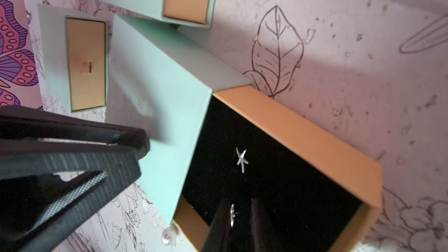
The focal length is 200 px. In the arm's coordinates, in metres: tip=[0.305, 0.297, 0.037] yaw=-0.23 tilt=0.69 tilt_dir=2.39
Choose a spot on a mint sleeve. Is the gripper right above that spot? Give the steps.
Mint sleeve: at (170, 121)
Where the gripper would land: (250, 202)
Gap right in the image ≈ -0.040 m
Gap up in the image ≈ 0.037 m
Image right, in the arm's axes = (cos(yaw), sin(yaw)) = (cos(-0.23), sin(-0.23)) = (0.974, -0.228)
Image up, in the arm's axes = (-sin(yaw), cos(yaw)) = (0.228, 0.974)
Move = gap right * image right + gap up * image up = -0.040 * (0.974, -0.228) + 0.037 * (0.228, 0.974) = (-0.031, 0.045) m
New position = tip + move = (0.305, 0.297) + (-0.031, 0.045) = (0.274, 0.342) m
Distance to move = sqrt((-0.031)^2 + 0.045^2) = 0.055 m
Lined up (within 0.02 m)? 0.055 >= 0.02, so no
